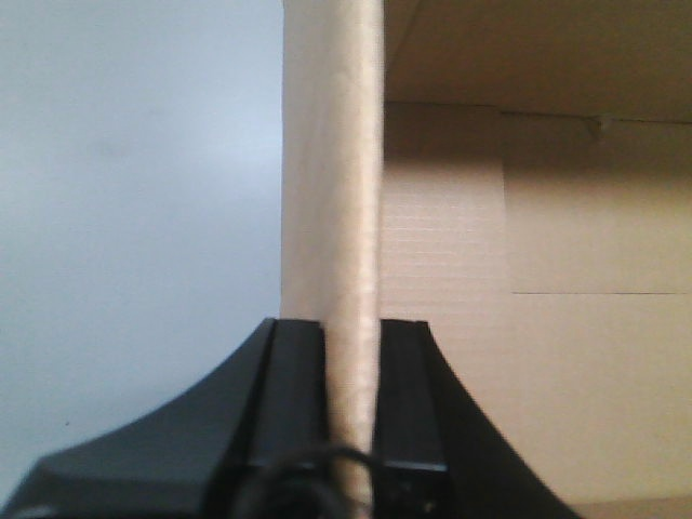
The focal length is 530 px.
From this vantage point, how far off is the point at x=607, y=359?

33.6 cm

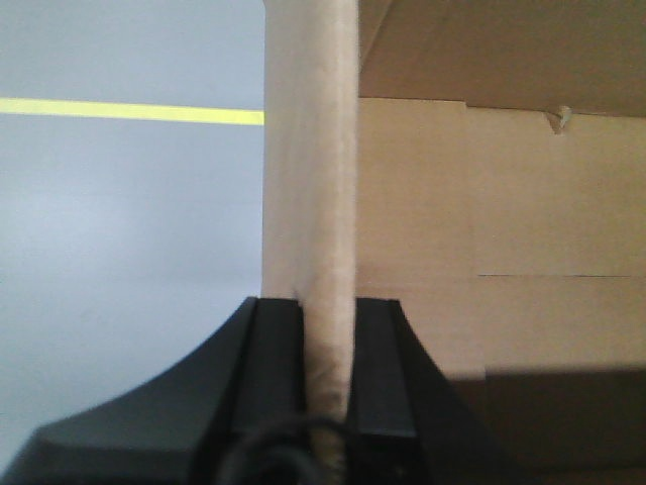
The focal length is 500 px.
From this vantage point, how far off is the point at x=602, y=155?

38.5 cm

